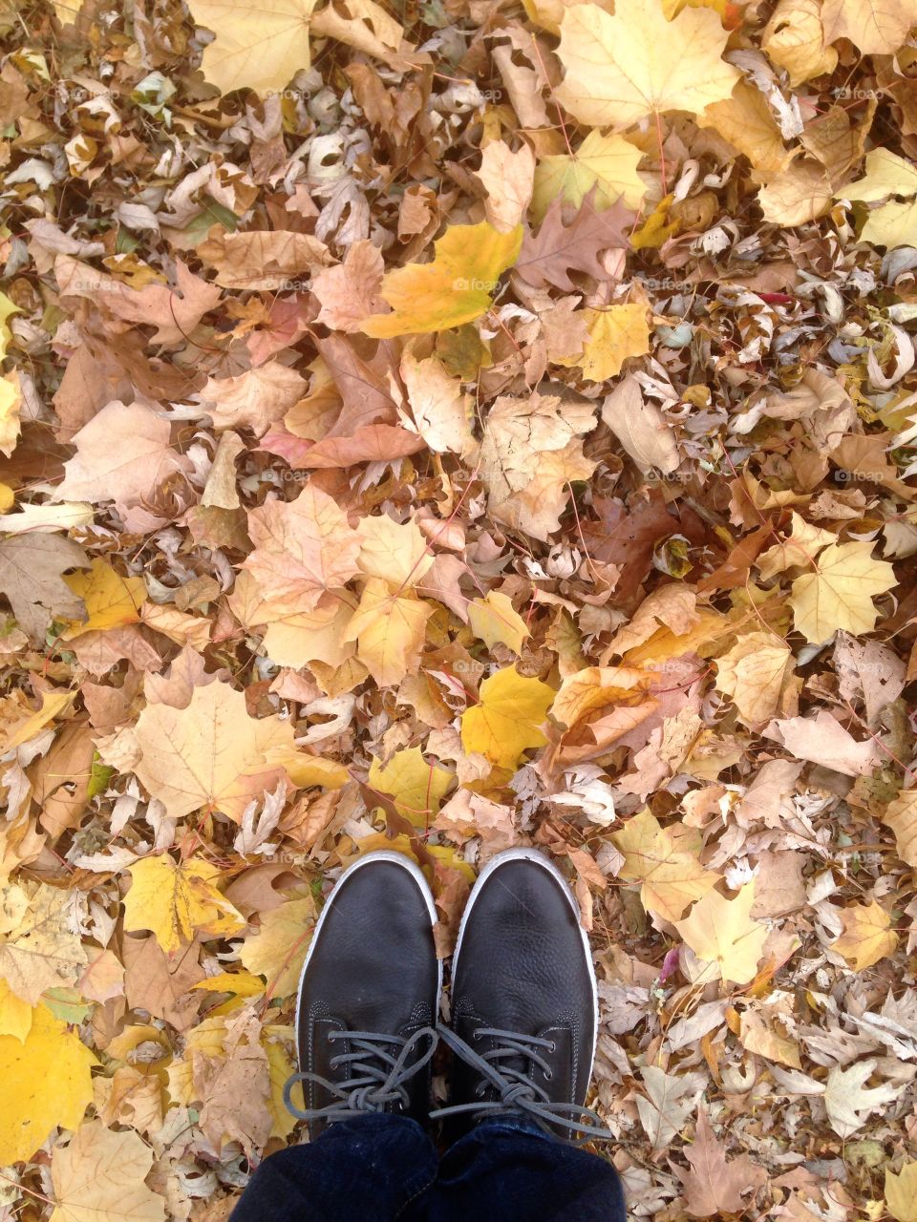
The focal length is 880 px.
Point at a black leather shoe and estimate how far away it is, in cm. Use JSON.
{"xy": [522, 1002], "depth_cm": 66.8}
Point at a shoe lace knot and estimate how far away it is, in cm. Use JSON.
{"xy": [519, 1085], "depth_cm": 63.1}
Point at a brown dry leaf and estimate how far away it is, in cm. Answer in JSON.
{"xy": [208, 753], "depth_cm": 61.1}
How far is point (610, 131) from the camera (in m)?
0.582
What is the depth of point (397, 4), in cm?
60.9
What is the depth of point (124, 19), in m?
0.614
